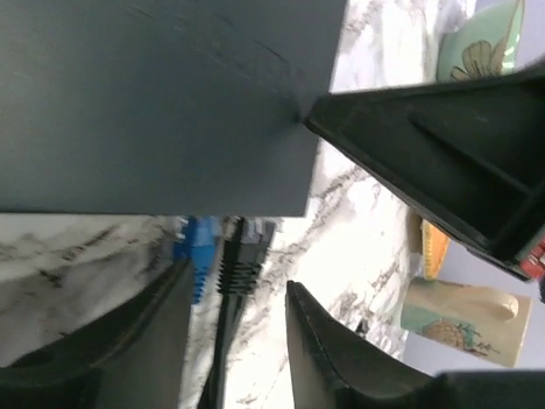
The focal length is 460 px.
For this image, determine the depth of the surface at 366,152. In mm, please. 169 mm.
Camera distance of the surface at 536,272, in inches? It's roughly 5.8 in from the lens.
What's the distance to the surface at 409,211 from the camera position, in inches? The surface at 409,211 sits about 19.6 in away.
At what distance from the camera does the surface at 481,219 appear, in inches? Maybe 6.5 in.
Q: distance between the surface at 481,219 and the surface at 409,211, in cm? That's roughly 34.1 cm.
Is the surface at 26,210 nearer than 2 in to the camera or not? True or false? False
